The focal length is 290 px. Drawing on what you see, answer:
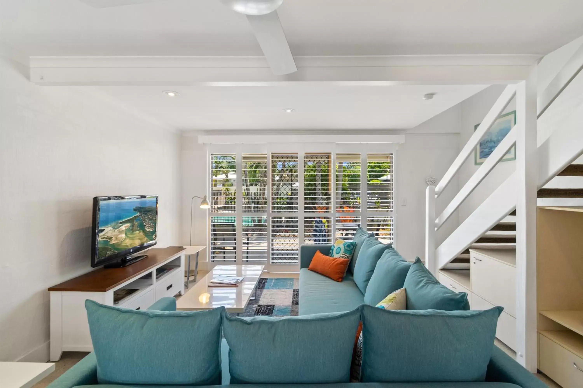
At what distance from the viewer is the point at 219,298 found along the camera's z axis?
2.59m

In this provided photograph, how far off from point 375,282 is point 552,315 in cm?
122

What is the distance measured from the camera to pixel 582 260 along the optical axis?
2.12m

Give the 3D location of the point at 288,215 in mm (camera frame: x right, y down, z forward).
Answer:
(-44, 350, 4875)

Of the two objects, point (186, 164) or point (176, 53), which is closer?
point (176, 53)

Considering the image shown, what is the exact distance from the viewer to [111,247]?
2.87m

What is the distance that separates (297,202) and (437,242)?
2567 mm

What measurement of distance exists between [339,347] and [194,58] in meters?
2.15

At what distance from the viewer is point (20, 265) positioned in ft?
7.07

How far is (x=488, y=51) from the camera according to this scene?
209 cm

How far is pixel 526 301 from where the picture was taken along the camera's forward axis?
83.0 inches

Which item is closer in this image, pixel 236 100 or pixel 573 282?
pixel 573 282

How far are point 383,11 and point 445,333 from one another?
63.1 inches

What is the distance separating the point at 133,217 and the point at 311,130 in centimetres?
291

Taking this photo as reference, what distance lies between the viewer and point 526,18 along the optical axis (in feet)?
5.50

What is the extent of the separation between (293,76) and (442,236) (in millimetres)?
4114

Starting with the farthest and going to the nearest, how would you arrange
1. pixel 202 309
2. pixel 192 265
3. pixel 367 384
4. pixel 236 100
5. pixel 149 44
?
1. pixel 192 265
2. pixel 236 100
3. pixel 202 309
4. pixel 149 44
5. pixel 367 384

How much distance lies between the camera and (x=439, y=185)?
3.25 metres

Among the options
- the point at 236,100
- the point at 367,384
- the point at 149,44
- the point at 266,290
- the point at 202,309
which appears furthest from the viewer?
the point at 266,290

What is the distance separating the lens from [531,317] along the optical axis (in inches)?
82.9

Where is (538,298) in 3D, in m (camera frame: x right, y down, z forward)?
(1.78, 0.75, 2.12)

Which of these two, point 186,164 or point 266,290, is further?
point 186,164

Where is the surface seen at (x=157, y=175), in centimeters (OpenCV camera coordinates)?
(-192, -27, 420)
